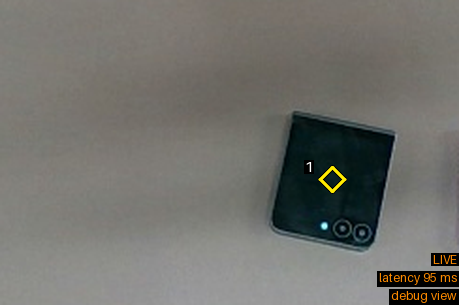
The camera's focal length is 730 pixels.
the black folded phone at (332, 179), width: To grasp the black folded phone at (332, 179), the gripper must open about 71 mm.
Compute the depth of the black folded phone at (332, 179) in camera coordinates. The image puts the black folded phone at (332, 179) at a depth of 490 mm.
